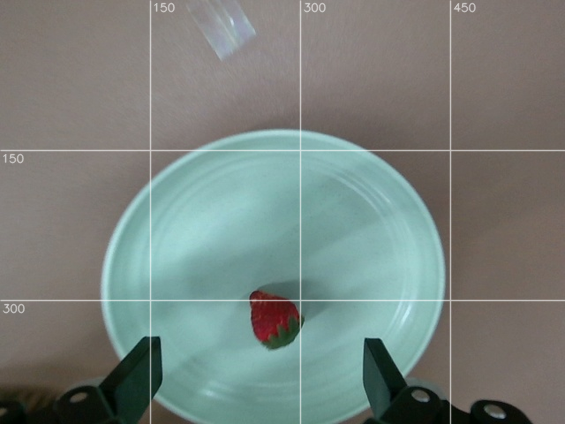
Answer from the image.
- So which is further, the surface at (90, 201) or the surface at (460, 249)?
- The surface at (460, 249)
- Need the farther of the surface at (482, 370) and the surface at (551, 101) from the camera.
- The surface at (482, 370)
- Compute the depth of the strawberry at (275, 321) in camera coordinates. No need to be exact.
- 20 cm
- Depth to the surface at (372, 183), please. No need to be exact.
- 19 cm
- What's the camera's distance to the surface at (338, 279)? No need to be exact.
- 22 cm
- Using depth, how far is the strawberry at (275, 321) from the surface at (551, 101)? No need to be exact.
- 21 cm
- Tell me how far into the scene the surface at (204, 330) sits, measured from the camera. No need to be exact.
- 22 cm
